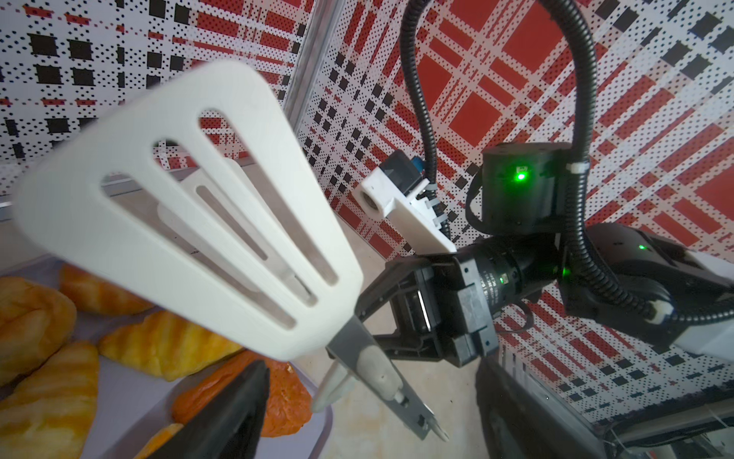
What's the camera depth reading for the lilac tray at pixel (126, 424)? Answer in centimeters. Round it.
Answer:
25
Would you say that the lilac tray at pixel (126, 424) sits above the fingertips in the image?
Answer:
no
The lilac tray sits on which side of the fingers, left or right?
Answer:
left
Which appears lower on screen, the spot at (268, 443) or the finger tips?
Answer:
the spot at (268, 443)
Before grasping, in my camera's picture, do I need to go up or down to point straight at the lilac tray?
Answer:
down
